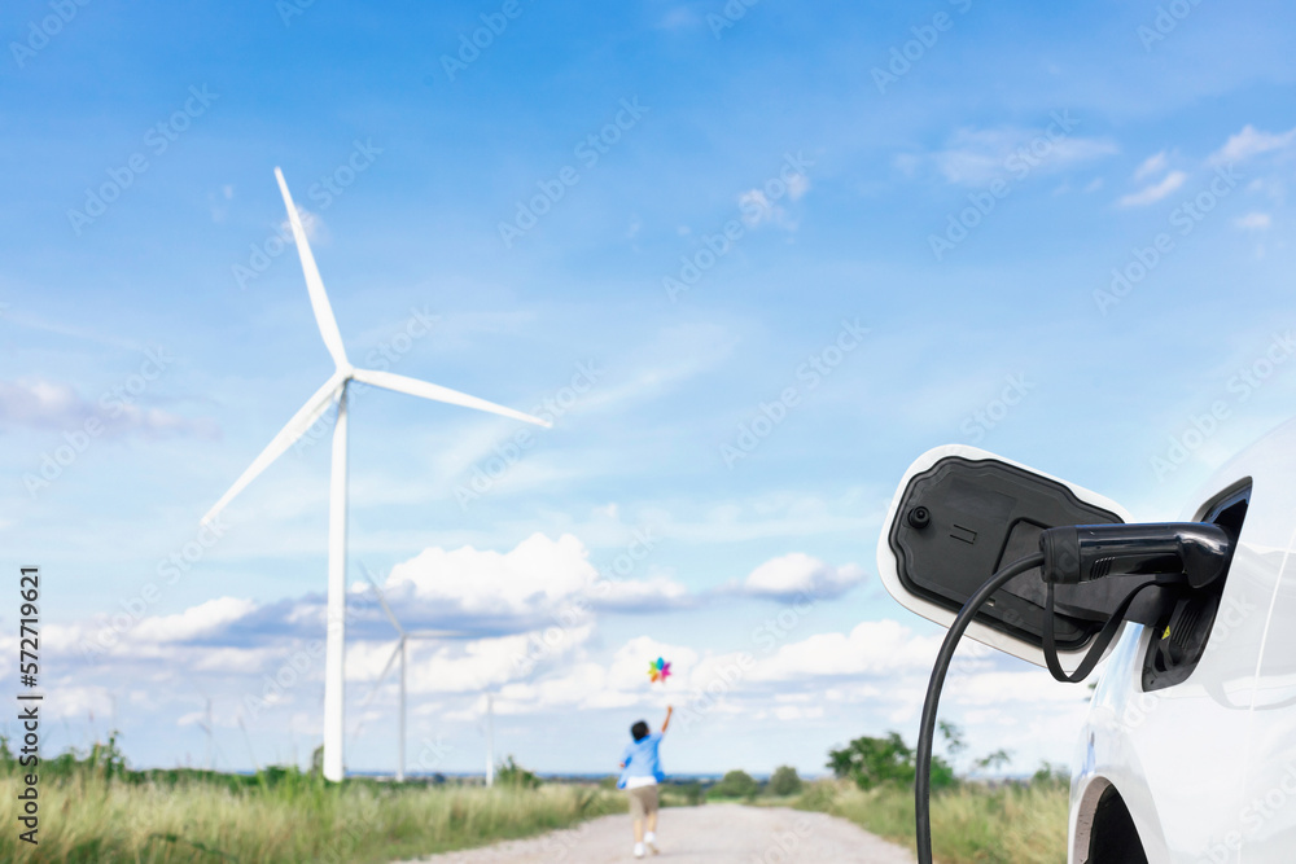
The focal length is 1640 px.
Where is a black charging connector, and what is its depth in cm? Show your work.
Pixel: (1135, 552)
Edge pixels: (1043, 553), (1229, 549)
Span in the image = sqrt((1229 - 1043)^2 + (553 - 549)^2) = 186 px
Actual span: about 16.9 cm
Depth = focal length * actual span / span in the image = 1640 * 16.9 / 186 = 149.0 cm
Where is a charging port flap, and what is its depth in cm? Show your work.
Pixel: (986, 538)
Edge pixels: (896, 494), (1137, 618)
Span in the image = sqrt((1137 - 896)^2 + (618 - 494)^2) = 271 px
Actual span: about 25.5 cm
Depth = focal length * actual span / span in the image = 1640 * 25.5 / 271 = 154.3 cm
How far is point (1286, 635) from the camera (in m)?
1.459
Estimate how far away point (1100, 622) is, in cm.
152.5
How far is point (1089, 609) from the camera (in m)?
1.524
